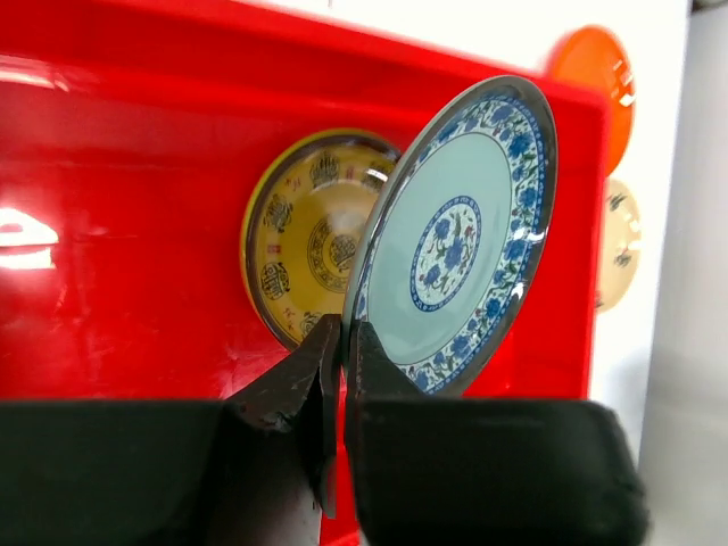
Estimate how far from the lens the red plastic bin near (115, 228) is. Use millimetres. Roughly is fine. approximately 235 mm
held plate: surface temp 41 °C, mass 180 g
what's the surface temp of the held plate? 41 °C
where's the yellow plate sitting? The yellow plate is in the red bin, partly behind the plate the gripper is holding.
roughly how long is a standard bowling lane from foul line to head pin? It's 60 feet, or about 18.3 m.
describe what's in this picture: A black gripper holds a blue floral patterned plate by its rim over a red bin with a yellow plate in it, and an orange item and a cream patterned item sit outside the bin.
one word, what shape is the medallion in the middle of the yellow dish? Round
